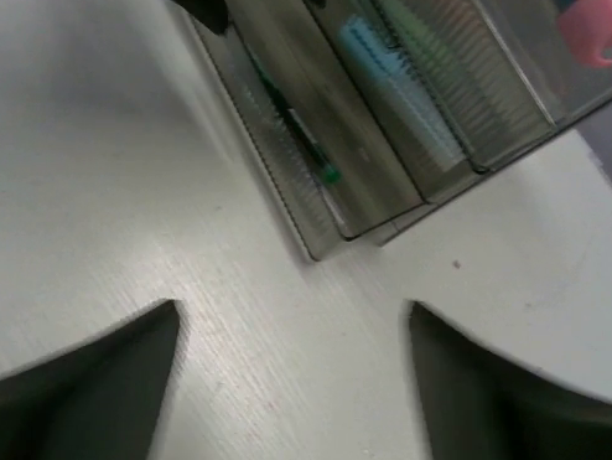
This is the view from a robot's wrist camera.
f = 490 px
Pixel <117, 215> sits 29.6 centimeters from the camera.
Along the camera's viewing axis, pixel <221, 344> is 29.1 centimeters out.
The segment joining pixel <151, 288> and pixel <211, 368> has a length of 5.9 centimeters.
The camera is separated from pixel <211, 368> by 28.4 centimeters.
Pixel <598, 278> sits 42.8 centimeters from the camera.
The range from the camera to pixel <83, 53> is 32.4 centimeters.
